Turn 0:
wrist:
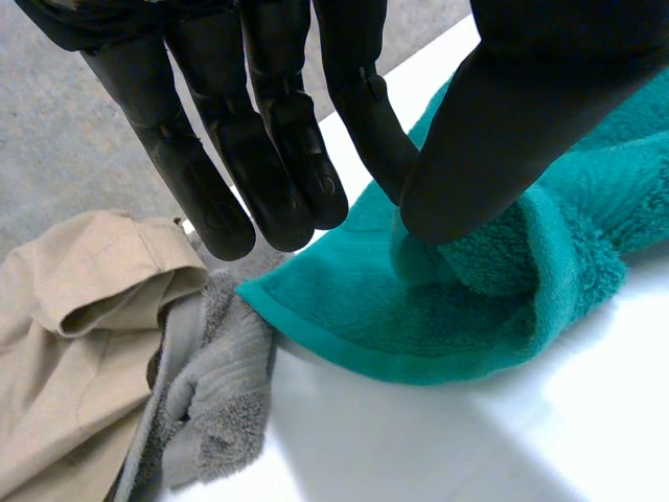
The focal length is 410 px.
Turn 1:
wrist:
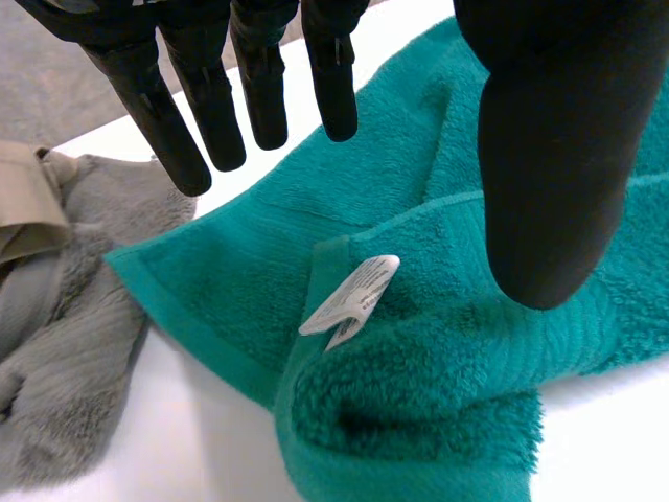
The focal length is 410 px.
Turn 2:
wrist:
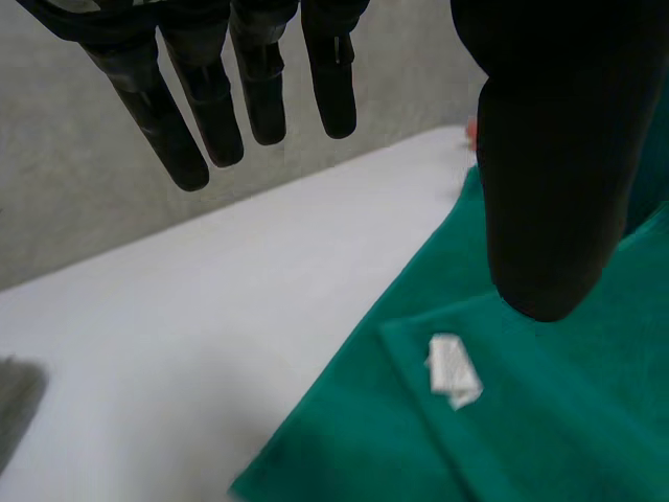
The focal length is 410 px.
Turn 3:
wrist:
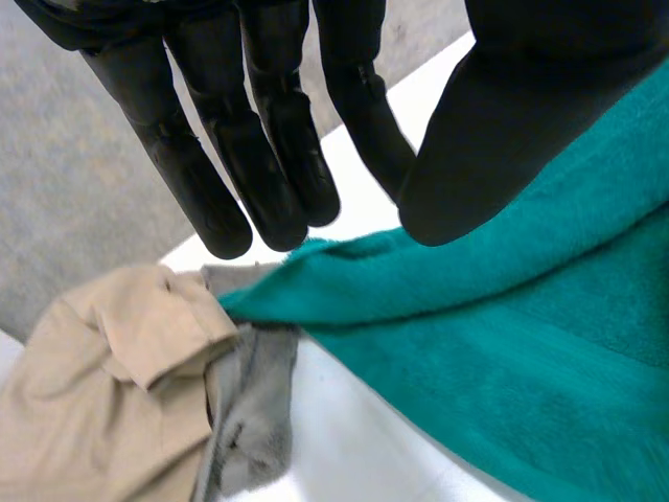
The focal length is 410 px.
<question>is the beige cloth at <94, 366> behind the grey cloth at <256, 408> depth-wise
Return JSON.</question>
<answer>{"result": true}</answer>
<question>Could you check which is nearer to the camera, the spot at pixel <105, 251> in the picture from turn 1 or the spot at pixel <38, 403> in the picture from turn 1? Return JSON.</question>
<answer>{"result": "spot at pixel <38, 403> in the picture from turn 1"}</answer>
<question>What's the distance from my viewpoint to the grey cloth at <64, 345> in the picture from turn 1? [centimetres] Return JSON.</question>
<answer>{"result_cm": 16.3}</answer>
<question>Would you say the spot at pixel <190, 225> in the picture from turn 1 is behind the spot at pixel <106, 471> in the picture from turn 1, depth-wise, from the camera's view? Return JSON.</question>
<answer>{"result": true}</answer>
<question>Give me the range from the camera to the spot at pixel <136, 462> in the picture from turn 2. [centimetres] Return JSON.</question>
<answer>{"result_cm": 26.8}</answer>
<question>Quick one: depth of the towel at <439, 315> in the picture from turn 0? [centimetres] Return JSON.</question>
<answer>{"result_cm": 19.1}</answer>
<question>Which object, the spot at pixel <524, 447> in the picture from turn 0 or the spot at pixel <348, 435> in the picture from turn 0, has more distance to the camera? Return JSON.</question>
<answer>{"result": "spot at pixel <348, 435> in the picture from turn 0"}</answer>
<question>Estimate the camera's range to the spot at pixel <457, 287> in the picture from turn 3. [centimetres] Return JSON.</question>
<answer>{"result_cm": 29.9}</answer>
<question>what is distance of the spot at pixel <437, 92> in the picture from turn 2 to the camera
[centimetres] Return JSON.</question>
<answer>{"result_cm": 93.3}</answer>
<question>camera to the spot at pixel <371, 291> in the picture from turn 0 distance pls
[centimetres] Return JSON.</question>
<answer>{"result_cm": 23.0}</answer>
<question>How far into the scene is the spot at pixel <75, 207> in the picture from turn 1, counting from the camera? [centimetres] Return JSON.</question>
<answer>{"result_cm": 28.2}</answer>
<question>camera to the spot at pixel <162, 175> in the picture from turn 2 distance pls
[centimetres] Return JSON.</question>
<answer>{"result_cm": 63.0}</answer>
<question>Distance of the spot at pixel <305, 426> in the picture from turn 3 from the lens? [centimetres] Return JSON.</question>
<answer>{"result_cm": 29.2}</answer>
